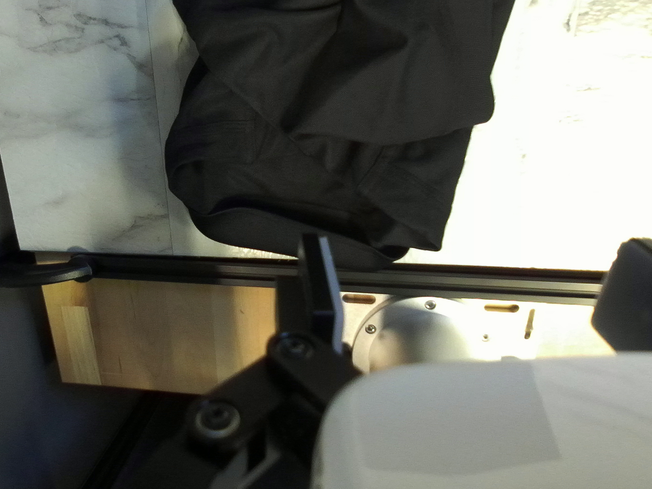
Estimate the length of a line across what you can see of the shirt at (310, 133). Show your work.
Actual size ~ 21.5 cm
Edge pixels: (170, 133), (471, 133)
Apparent size = 471 - 170 = 301 px
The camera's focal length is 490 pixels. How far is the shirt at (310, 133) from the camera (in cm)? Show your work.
Depth = focal length * actual size / apparent size = 490 * 21.5 / 301 = 35.0 cm
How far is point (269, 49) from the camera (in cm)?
33.7
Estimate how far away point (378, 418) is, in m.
0.070
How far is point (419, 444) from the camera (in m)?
0.066
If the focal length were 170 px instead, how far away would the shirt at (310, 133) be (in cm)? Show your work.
Depth = focal length * actual size / apparent size = 170 * 21.5 / 301 = 12.1 cm
